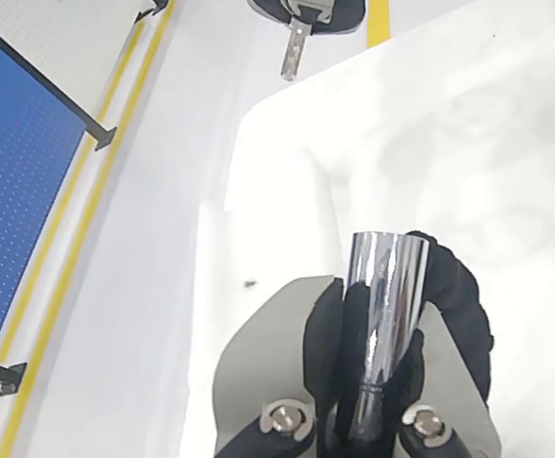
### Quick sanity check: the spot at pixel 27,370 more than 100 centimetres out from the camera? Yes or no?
Yes

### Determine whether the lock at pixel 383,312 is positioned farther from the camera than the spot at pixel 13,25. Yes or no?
No

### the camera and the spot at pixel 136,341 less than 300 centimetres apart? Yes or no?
Yes

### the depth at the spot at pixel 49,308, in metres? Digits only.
2.169

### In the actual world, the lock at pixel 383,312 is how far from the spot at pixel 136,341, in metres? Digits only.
1.694

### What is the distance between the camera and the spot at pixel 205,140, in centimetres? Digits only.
223.2

